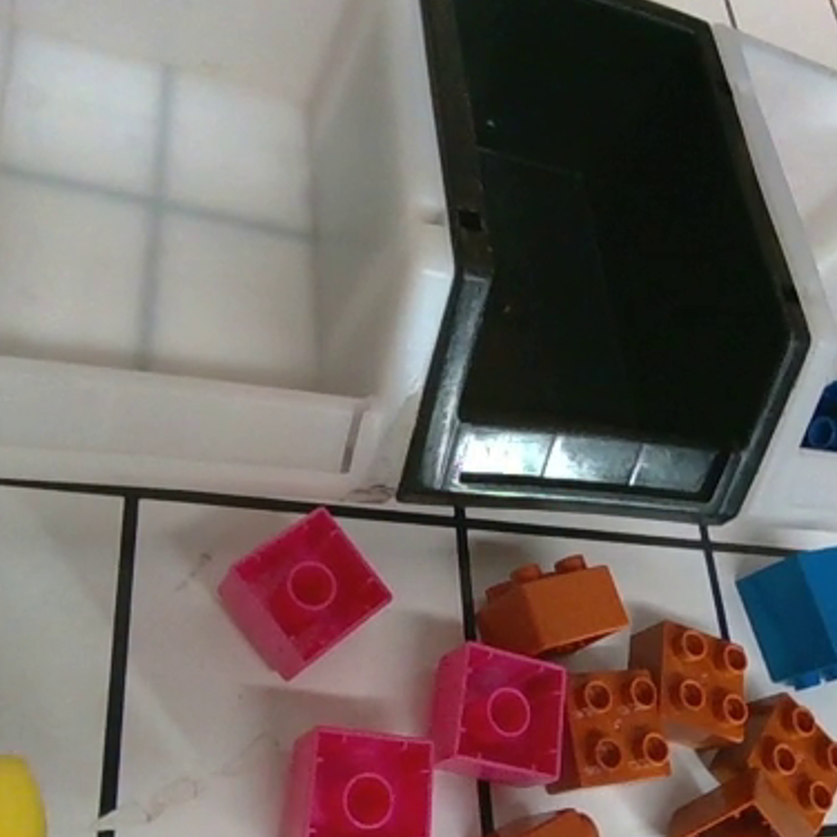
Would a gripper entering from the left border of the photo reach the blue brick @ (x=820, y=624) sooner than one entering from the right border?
no
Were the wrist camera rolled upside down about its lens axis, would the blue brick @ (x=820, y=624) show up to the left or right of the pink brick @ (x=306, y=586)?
left
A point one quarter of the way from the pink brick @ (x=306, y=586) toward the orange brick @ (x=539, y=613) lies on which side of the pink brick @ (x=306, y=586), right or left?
right
